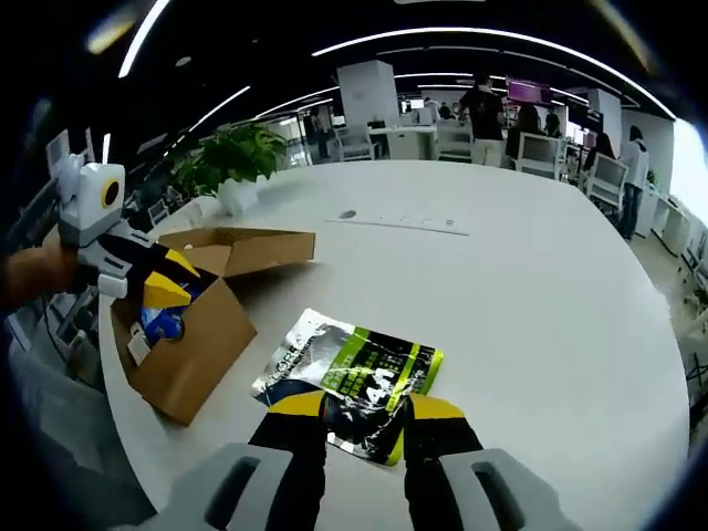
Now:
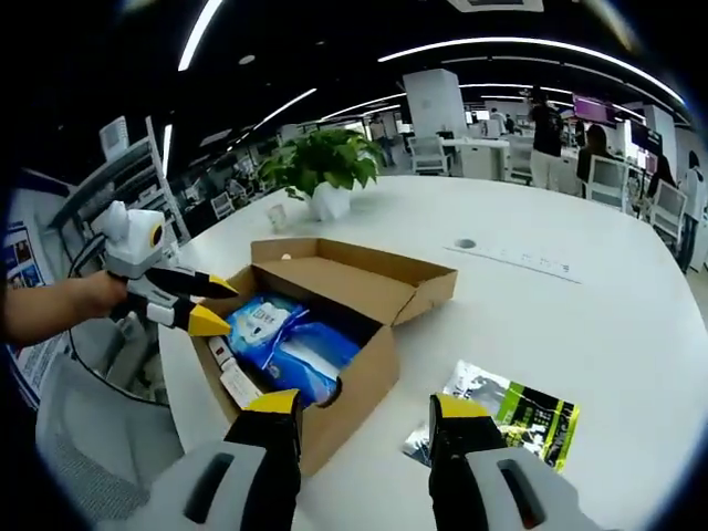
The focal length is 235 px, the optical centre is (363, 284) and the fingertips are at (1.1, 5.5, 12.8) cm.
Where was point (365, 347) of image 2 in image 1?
[202, 295]
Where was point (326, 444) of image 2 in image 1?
[188, 386]
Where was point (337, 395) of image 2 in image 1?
[183, 335]
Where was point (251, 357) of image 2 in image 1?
[150, 326]
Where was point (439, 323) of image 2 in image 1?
[299, 282]
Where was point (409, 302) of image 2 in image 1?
[231, 255]
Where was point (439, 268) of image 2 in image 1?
[292, 232]
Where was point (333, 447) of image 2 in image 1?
[202, 396]
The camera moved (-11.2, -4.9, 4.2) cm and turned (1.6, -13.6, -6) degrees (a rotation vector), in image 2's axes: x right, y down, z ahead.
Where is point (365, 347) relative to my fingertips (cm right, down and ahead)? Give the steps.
Match in image 1: (202, 295)
Lens distortion: too large to triangulate
Depth ≈ 17.8 cm
Right of the camera = (x − centre x) × depth / focal length = (365 − 363) × 17.8 / 235 = 0.2 cm
Down from the camera = (y − centre y) × depth / focal length = (347 − 284) × 17.8 / 235 = 4.8 cm
Offset = (right, down, depth) − fingertips = (0.2, 4.8, 17.8) − (1.1, 5.5, 12.8) = (-0.9, -0.7, 5.0) cm
Is that point where the fingertips would close? no
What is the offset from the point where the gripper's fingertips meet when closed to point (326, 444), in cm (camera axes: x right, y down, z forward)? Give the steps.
Match in image 1: (188, 386)
Lens distortion: too large to triangulate
Depth ≈ 17.1 cm
Right of the camera ≈ -3.3 cm
Down from the camera ≈ 14.2 cm
Offset = (right, down, depth) − fingertips = (-3.3, 14.2, 17.1) − (1.1, 5.5, 12.8) = (-4.4, 8.7, 4.3) cm
Is that point where the fingertips would close? no
